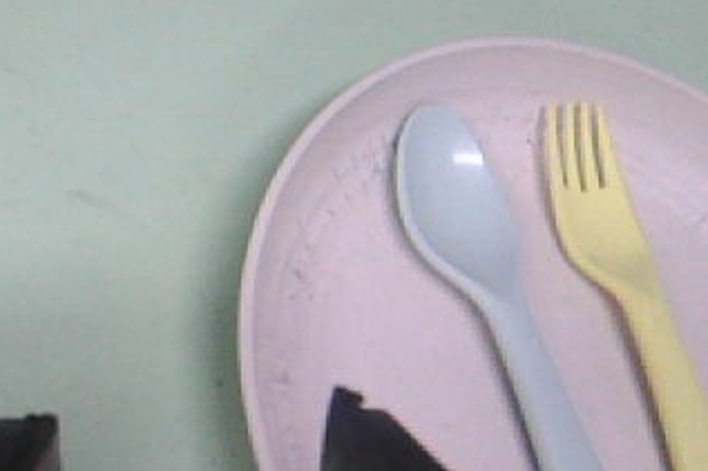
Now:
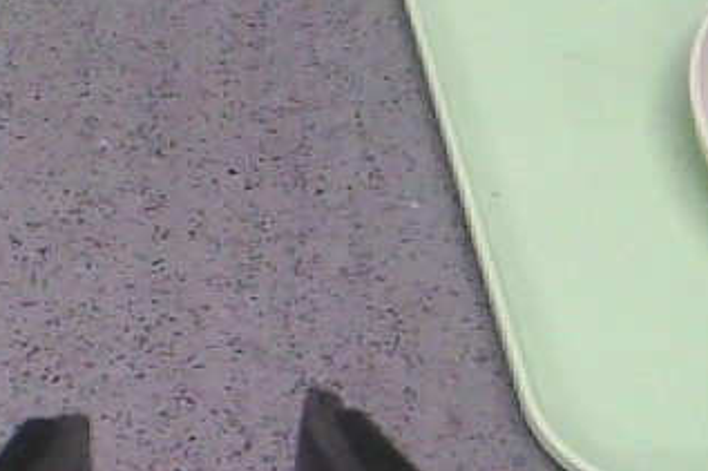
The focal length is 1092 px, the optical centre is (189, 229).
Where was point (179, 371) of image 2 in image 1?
out of view
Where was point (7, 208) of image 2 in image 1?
out of view
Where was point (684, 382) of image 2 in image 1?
out of view
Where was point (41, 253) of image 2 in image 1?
out of view
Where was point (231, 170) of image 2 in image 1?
out of view
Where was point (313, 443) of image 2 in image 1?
on the gripper
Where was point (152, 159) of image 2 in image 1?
out of view
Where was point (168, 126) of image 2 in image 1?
out of view
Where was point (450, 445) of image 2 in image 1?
out of view
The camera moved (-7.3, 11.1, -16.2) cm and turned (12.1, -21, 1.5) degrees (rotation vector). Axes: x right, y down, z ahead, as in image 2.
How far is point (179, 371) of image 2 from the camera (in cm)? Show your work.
Same point in image 1: out of view, so can't triangulate
Depth ≈ 33.5 cm
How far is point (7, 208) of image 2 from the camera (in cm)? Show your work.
Same point in image 1: out of view, so can't triangulate
Depth ≈ 37.6 cm
